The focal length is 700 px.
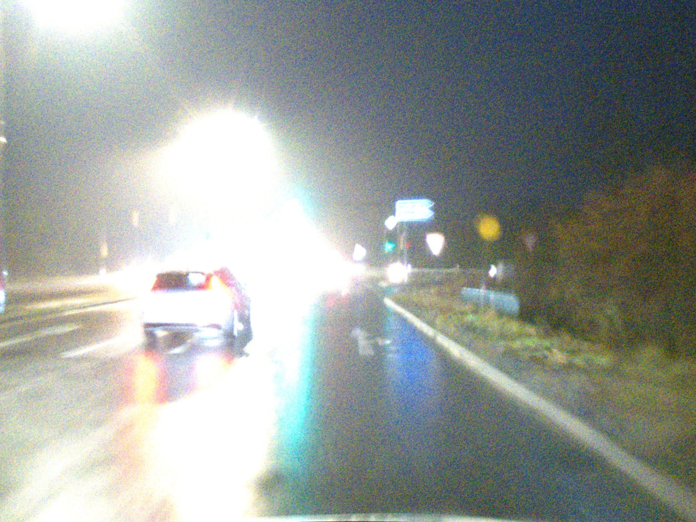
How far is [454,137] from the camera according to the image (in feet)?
157

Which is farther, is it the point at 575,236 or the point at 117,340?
the point at 575,236

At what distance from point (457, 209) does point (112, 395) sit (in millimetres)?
41994

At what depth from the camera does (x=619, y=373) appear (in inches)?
327

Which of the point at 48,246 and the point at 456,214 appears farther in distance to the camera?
the point at 48,246

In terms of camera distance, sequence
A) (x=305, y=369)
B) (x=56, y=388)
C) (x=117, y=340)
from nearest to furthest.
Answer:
1. (x=56, y=388)
2. (x=305, y=369)
3. (x=117, y=340)

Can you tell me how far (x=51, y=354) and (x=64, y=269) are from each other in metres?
64.7

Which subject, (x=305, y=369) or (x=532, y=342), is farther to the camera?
(x=532, y=342)

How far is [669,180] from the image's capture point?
44.7ft

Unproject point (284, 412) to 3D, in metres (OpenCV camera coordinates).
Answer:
(-0.66, 1.50, 7.32)

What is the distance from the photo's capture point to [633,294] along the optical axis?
48.2 ft

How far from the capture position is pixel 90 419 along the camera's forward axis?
22.6 ft

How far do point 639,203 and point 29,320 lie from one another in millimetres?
14694

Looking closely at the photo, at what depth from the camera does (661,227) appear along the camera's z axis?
1292 centimetres

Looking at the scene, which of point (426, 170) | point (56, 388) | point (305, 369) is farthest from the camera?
point (426, 170)

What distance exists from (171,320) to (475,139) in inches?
1507

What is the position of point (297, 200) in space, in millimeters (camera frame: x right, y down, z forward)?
(-3549, -4069, 49649)

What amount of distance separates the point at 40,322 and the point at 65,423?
39.5 ft

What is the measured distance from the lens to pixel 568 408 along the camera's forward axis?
696 centimetres

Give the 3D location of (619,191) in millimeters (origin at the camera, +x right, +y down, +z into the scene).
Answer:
(5358, -1300, 13795)

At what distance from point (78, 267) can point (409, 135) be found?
48171mm

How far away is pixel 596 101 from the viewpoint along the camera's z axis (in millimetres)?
36134

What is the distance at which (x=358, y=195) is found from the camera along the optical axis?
160 ft
